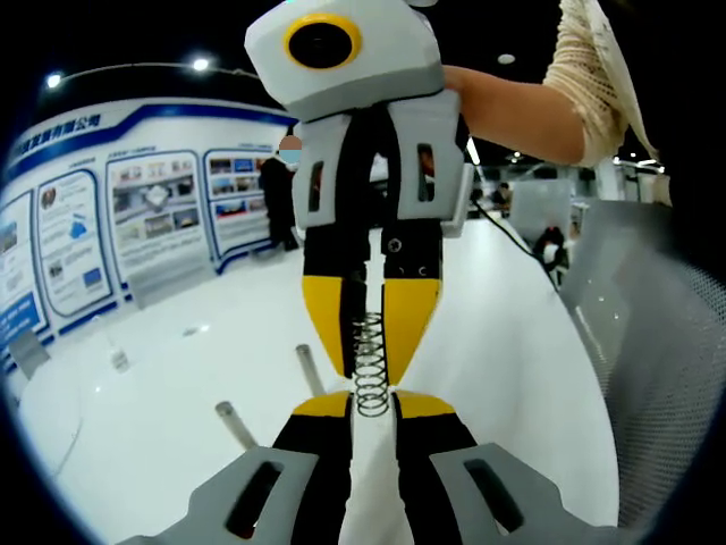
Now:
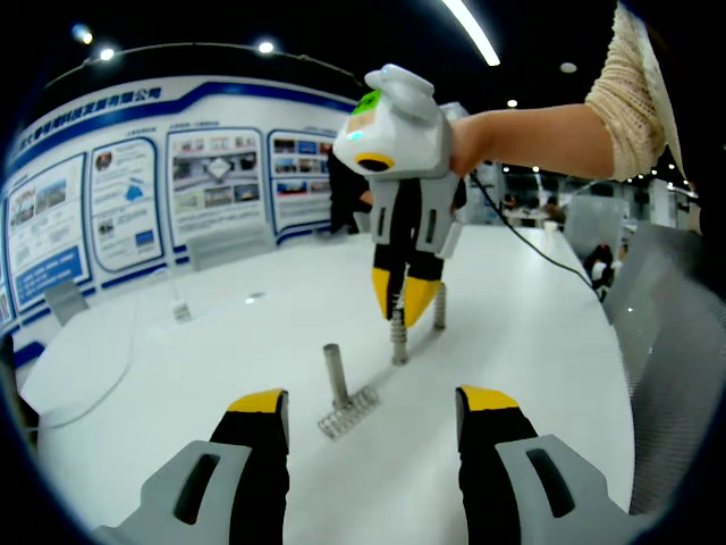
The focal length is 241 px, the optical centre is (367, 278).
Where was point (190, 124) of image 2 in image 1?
[127, 151]
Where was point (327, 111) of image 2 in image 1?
[262, 126]
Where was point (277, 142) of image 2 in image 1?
[213, 162]
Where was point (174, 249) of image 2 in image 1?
[121, 285]
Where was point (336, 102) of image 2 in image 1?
[271, 116]
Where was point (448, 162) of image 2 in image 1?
moved
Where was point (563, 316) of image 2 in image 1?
[515, 316]
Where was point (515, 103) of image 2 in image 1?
hidden
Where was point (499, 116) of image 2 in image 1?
moved
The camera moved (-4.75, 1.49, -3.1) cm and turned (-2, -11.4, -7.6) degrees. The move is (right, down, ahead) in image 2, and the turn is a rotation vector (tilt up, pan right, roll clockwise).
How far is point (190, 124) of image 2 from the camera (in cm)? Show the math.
Same point in image 1: (127, 151)
Lens distortion: too large to triangulate
Depth by eye ≈ 131.8 cm
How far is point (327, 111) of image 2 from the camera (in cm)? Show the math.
Same point in image 1: (262, 126)
Lens distortion: too large to triangulate
Depth by eye ≈ 230.5 cm
